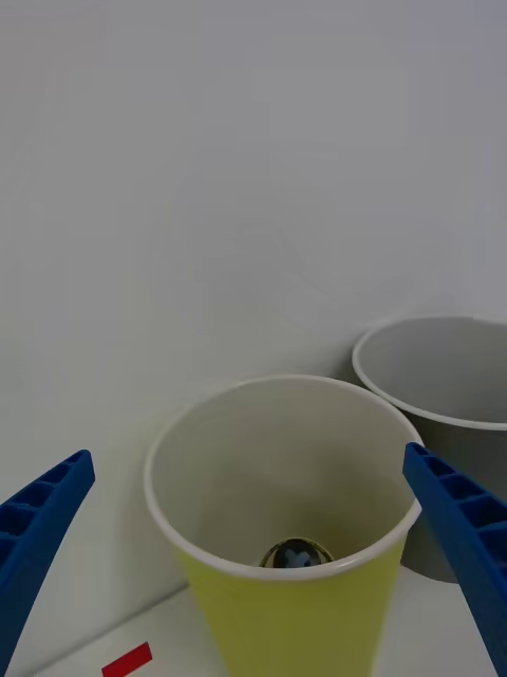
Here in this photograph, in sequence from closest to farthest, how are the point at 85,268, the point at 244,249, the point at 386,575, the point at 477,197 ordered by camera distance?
1. the point at 386,575
2. the point at 85,268
3. the point at 244,249
4. the point at 477,197

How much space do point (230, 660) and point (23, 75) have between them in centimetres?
44.8

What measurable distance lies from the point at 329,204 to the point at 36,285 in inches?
10.44

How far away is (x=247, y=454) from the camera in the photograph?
1.373ft

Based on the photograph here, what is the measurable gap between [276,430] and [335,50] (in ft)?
1.158

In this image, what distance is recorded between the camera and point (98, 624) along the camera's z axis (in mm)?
424

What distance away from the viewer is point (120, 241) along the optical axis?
0.315 metres

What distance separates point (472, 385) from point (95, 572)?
45.8 cm

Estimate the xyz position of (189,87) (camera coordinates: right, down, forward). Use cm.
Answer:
(-4.7, -19.0, 31.0)

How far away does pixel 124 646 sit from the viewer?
1.349ft

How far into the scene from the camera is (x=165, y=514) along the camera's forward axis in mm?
306

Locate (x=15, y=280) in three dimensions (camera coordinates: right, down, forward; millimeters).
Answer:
(-165, -42, 287)

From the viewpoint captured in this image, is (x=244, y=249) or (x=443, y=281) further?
(x=443, y=281)

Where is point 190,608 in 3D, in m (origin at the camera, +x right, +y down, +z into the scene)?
(-0.065, 0.286, 0.439)

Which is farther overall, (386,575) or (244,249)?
(244,249)

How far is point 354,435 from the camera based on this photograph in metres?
0.381

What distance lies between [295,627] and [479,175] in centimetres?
48.9

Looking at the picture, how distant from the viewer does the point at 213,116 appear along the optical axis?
32.3cm

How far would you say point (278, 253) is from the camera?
0.385 metres

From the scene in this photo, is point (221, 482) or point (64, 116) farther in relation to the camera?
point (221, 482)

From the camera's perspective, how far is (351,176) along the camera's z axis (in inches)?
15.73

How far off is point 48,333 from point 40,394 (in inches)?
1.87

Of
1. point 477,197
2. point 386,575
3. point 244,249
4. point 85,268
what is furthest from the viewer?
point 477,197
